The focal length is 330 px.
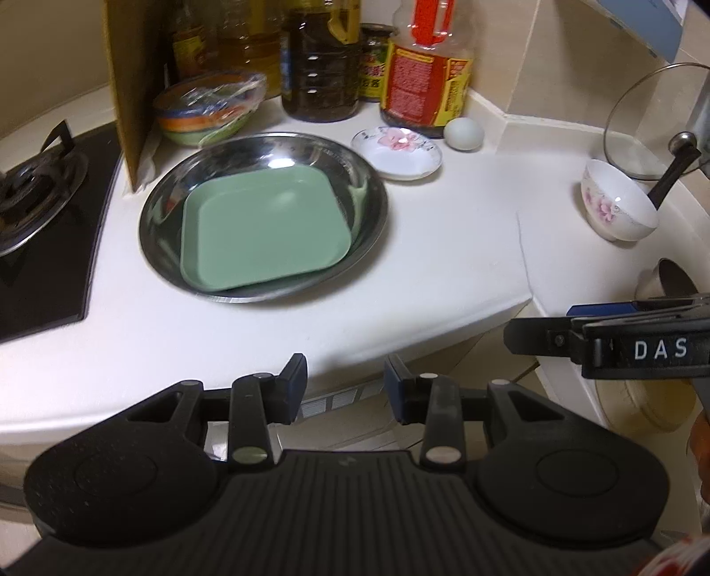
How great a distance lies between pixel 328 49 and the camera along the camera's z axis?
33.6cm

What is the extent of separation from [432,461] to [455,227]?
0.277 m

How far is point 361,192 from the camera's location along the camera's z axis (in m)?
0.282

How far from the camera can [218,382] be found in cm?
20.4

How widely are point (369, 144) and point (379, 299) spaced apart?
208 millimetres

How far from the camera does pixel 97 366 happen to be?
0.197 metres

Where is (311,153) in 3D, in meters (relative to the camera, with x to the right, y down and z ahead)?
(-0.036, -0.127, 0.316)

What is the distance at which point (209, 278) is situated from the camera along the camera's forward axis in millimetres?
248

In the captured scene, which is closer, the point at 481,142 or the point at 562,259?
the point at 562,259

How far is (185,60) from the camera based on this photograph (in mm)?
360

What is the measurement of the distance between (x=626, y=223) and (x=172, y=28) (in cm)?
63.8

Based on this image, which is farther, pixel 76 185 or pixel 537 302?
pixel 76 185

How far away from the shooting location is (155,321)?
0.740 feet

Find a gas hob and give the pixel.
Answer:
(40, 213)

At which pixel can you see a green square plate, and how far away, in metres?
(264, 233), 0.281 metres

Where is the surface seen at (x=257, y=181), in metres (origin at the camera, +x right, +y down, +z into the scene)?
(-0.091, -0.098, 0.314)

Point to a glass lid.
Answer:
(652, 120)

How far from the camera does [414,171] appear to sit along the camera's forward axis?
351mm

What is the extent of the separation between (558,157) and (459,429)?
53.8 cm

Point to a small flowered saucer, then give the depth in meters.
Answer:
(397,153), 0.376 meters

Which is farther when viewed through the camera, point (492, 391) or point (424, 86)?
point (424, 86)

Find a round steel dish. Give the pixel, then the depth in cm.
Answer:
(371, 195), 27.5 cm

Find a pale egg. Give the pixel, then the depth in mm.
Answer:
(464, 133), 372 mm
